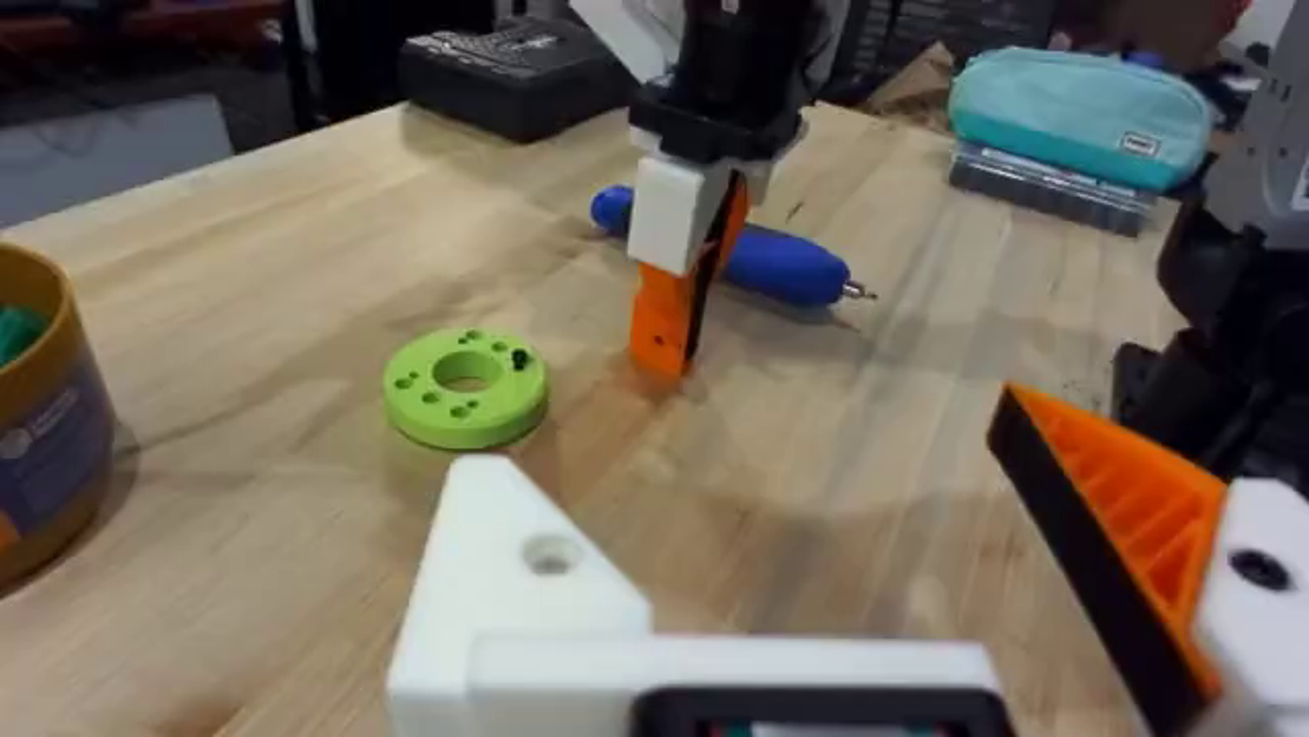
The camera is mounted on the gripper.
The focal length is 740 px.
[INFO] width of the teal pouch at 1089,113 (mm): 110
